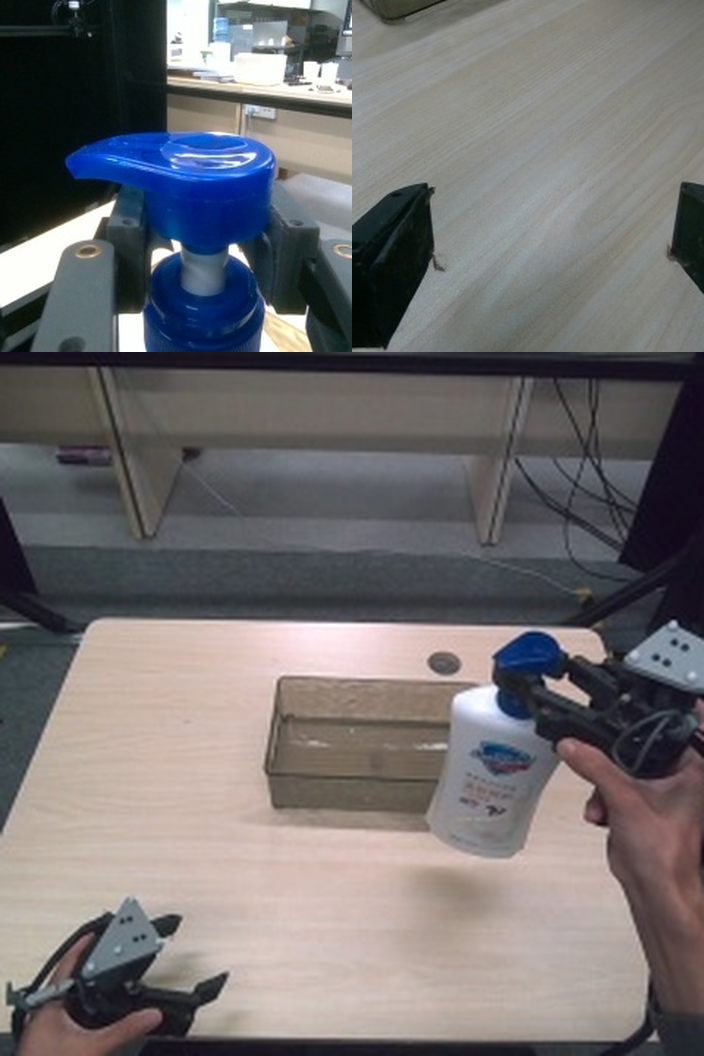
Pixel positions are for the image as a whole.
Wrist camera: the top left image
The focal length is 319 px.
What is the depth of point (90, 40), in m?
1.45
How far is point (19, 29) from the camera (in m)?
1.22
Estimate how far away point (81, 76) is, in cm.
146.1
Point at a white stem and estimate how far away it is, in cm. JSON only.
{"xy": [203, 270], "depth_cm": 7.9}
